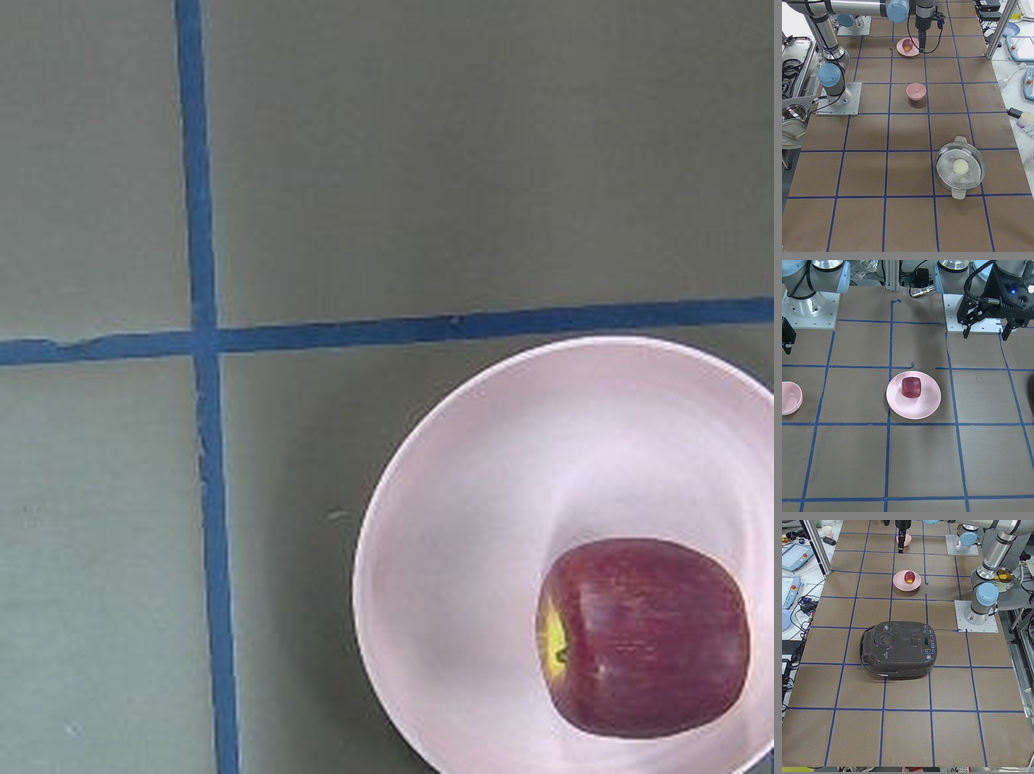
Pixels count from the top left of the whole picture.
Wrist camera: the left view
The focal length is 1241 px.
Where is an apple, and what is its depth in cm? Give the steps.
Location: (648, 637)
Opposite edges: (539, 638), (748, 638)
Size in the image = 748 − 539 = 209 px
Physical size ≈ 7.4 cm
Distance = focal length × physical size / size in the image = 1241 × 7.4 / 209 = 43.9 cm
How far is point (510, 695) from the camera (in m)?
0.52
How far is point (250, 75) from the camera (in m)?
0.48
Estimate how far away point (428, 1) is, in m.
0.48
